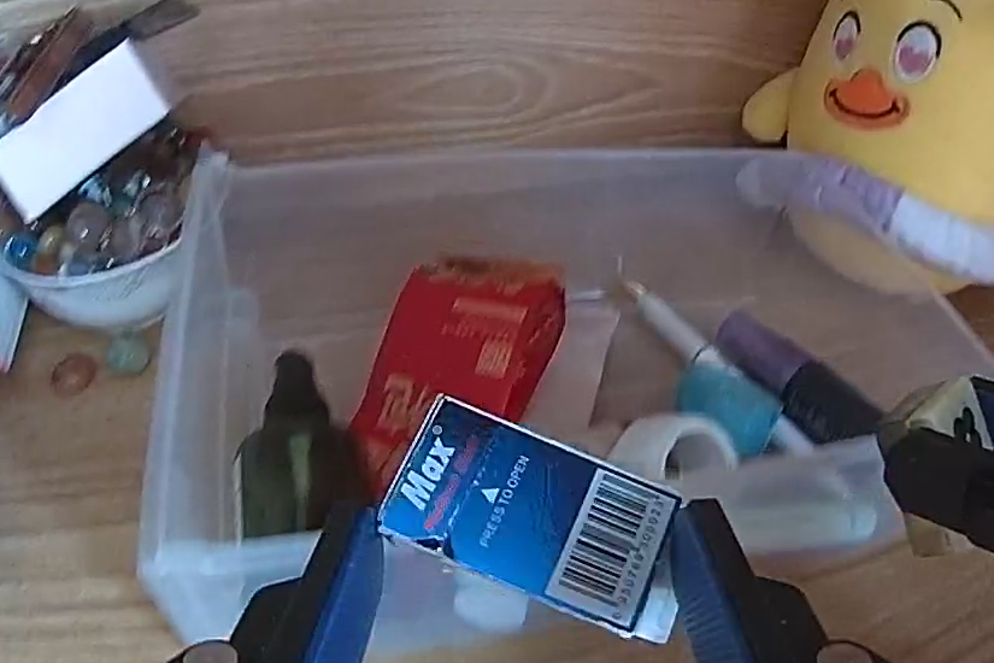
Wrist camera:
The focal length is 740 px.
Measured against the yellow plush chick, does the blue Max box seen at [531, 532] sit left or right in the frame?
a. left
b. right
a. left
On the screen, which way vertically is the blue Max box seen at [531, 532] from the yellow plush chick? Up or down?
a. up
b. down
b. down
Camera-relative depth: does the blue Max box seen at [531, 532] move closer or farther to get to the yellow plush chick?
a. farther
b. closer
a. farther
